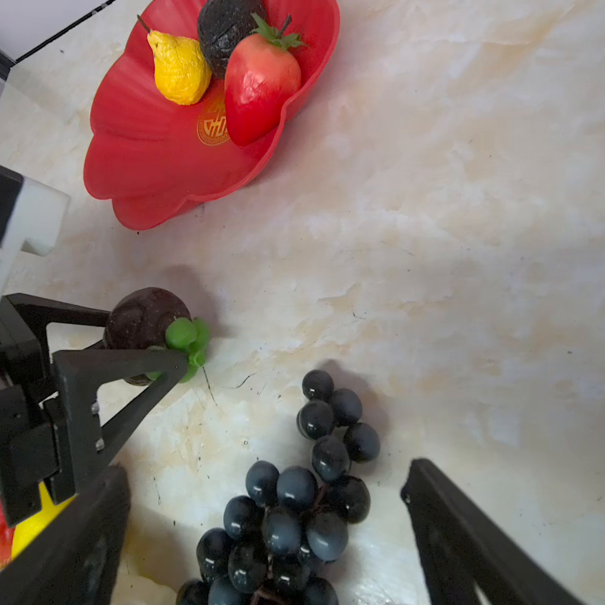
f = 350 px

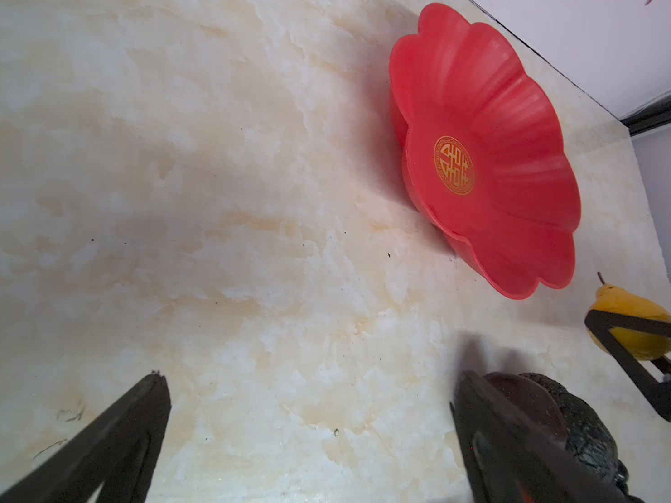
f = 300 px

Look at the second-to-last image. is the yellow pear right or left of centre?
left
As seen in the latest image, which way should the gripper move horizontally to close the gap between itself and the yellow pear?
right
